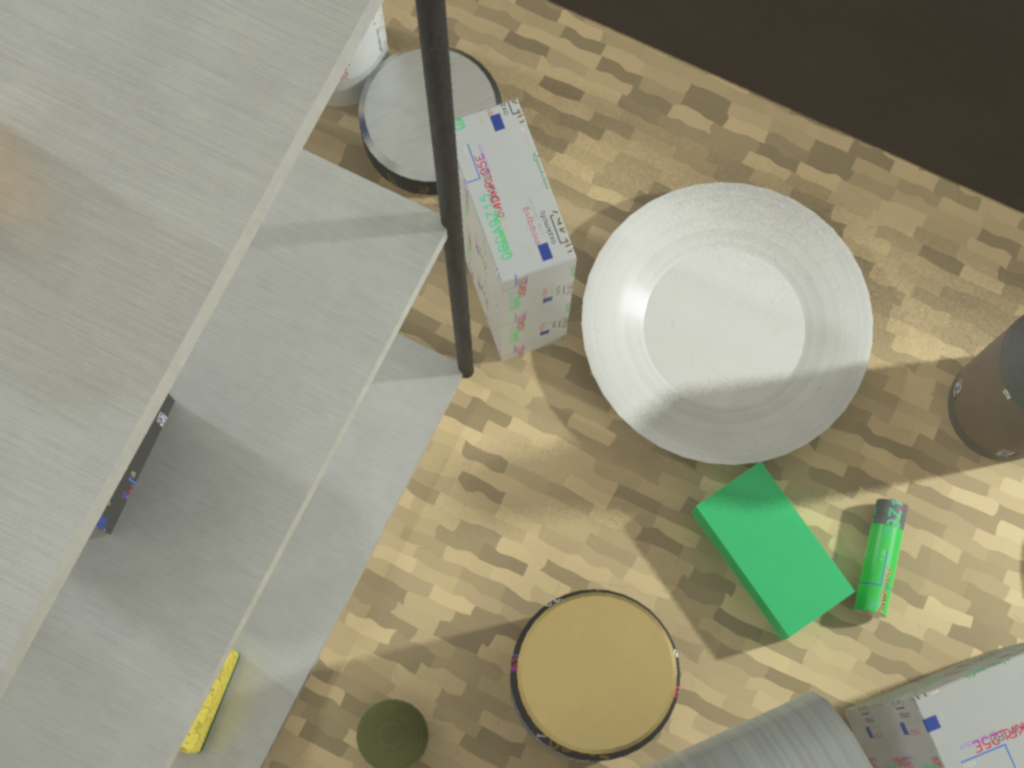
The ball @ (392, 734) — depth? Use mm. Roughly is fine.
Looks like 949 millimetres.
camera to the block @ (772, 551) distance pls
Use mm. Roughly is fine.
I'd say 985 millimetres.
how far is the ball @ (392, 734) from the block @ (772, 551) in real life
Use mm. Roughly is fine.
233 millimetres
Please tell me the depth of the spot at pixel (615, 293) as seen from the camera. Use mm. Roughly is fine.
1030 millimetres, roughly.
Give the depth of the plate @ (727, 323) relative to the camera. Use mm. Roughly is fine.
1036 millimetres from the camera.
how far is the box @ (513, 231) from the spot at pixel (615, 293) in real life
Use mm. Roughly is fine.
I'd say 168 millimetres.
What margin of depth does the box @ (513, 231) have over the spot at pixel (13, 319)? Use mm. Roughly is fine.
Just about 420 millimetres.
